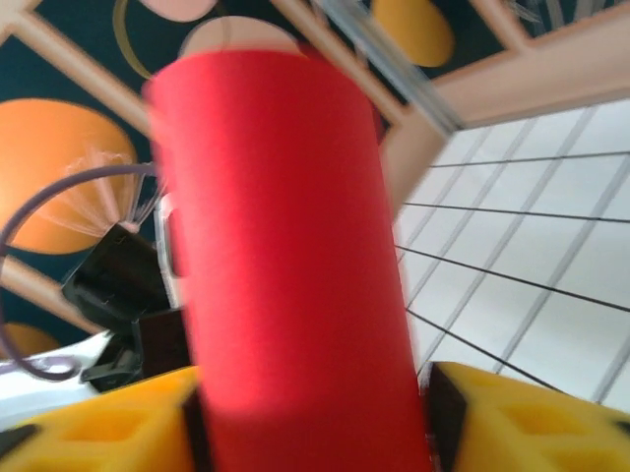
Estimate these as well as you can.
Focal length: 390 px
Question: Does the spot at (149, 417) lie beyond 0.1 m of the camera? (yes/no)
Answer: no

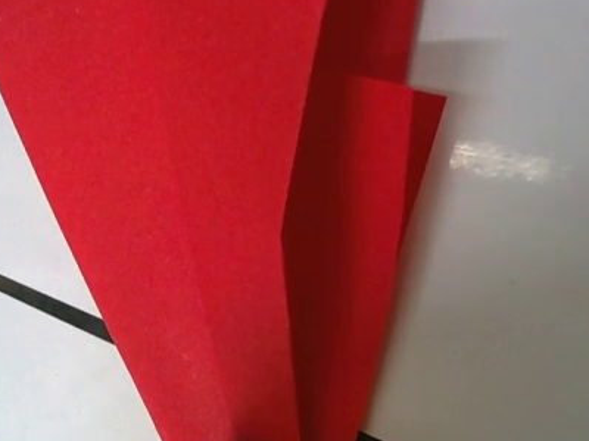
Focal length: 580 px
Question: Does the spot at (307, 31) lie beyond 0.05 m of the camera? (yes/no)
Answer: yes

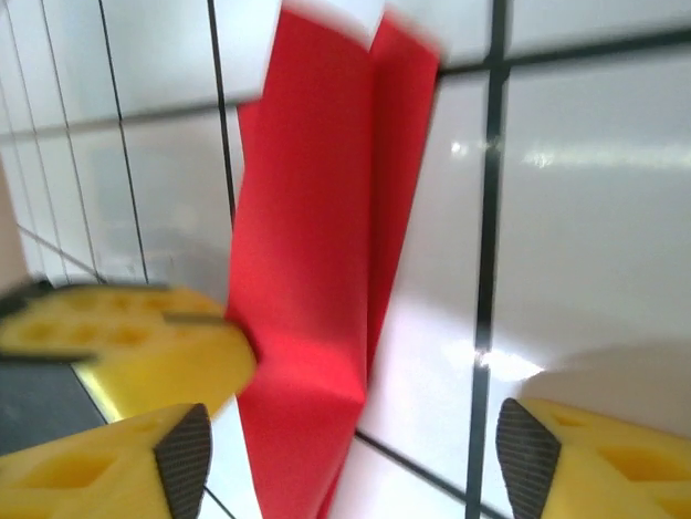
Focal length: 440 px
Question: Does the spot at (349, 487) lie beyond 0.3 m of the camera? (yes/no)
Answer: no

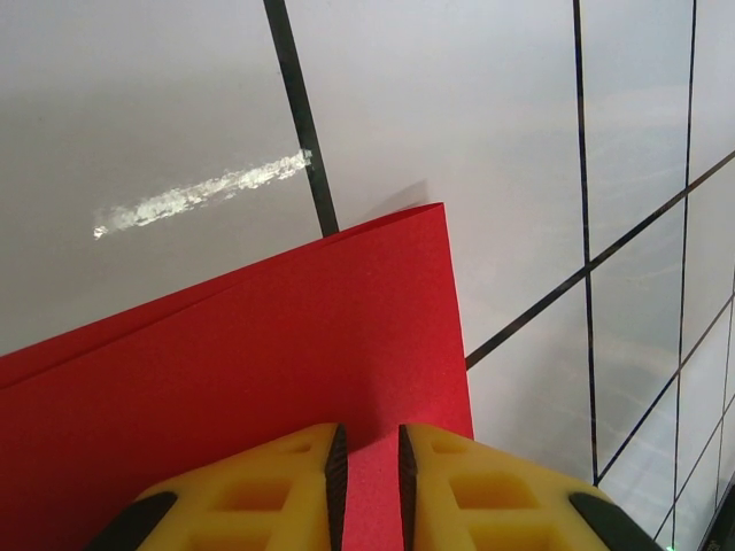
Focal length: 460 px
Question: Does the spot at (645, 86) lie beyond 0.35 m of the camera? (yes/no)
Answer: no

